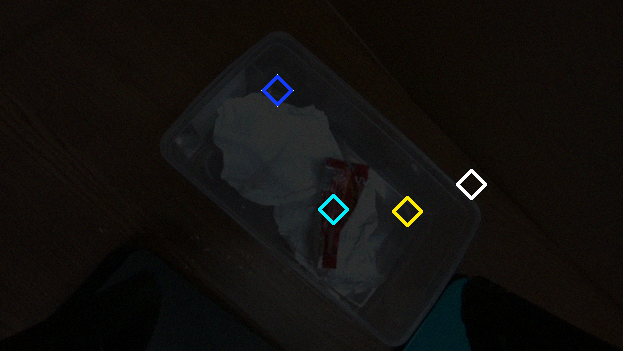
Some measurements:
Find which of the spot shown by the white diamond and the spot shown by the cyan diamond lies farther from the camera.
The spot shown by the white diamond.

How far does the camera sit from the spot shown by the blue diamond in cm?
42.7 centimetres.

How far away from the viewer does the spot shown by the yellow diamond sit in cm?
44.8 centimetres.

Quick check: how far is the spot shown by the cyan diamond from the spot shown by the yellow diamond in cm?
12.5 centimetres.

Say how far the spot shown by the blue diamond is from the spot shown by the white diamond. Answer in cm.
32.4 centimetres.

